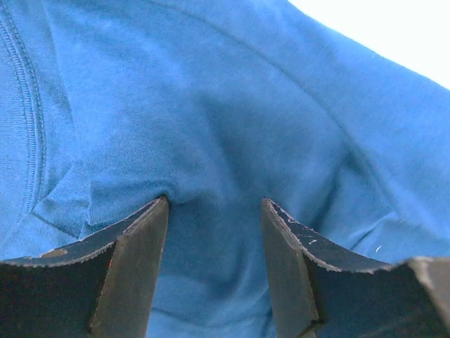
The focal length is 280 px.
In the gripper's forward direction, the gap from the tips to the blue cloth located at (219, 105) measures 32 millimeters.
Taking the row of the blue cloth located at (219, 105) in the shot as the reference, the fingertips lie below it.
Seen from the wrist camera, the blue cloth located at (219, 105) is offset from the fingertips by 3 millimeters right.
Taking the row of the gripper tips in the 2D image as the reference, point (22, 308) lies below it.
